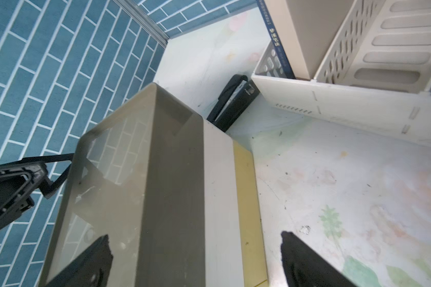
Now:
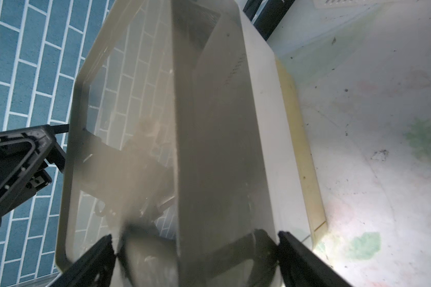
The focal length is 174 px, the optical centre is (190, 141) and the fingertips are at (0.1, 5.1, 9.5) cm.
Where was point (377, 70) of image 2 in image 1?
[305, 163]
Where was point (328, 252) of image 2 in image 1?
out of view
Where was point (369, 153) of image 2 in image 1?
[298, 226]
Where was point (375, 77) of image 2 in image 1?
[304, 168]
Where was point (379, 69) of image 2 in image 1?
[306, 163]
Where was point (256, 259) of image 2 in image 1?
out of view
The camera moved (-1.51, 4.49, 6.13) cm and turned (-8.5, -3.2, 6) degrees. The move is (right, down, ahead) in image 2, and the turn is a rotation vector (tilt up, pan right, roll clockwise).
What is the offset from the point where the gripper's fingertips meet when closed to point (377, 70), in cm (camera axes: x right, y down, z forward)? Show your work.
Same point in image 1: (305, 163)
Lens distortion: small
With the camera's turn undone = (305, 163) rotated by (8.5, 3.2, -6) degrees = (320, 124)
Shift in x = 320 - 377 = -57 px
Pixels from centre = 320 - 190 = 130 px
Depth = (focal length × move right - pixels from centre × move ahead) / shift = (174 × (-1.51) - 130 × 6.13) / (-57) = (-262.74 - 796.9) / (-57) = -1059.64 / (-57) = 18.6 cm
Right of the camera ≈ 20.0 cm
Down from the camera ≈ -7.2 cm
Offset = (right, down, depth) - fingertips = (20.0, -7.2, 18.6) - (0.1, 5.1, 9.5) = (19.9, -12.3, 9.1) cm
If I closed now, would that point be between the fingertips? no
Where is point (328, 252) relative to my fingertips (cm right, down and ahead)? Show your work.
Same point in image 1: out of view, so can't triangulate
Depth ≈ 19.2 cm
Right of the camera ≈ 15.3 cm
Down from the camera ≈ 11.4 cm
Offset = (right, down, depth) - fingertips = (15.3, 11.4, 19.2) - (0.1, 5.1, 9.5) = (15.2, 6.3, 9.7) cm
If I closed now, would that point be between the fingertips? no
